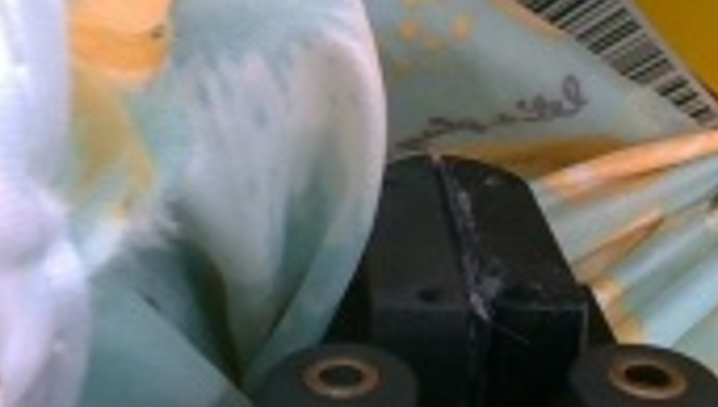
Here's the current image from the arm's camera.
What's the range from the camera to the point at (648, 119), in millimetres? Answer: About 112mm
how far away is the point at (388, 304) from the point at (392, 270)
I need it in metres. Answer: About 0.006m
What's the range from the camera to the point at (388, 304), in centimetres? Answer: About 8.0cm
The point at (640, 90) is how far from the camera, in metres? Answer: About 0.117m
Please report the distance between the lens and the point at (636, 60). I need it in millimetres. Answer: About 122mm
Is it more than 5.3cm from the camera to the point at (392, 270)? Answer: Yes
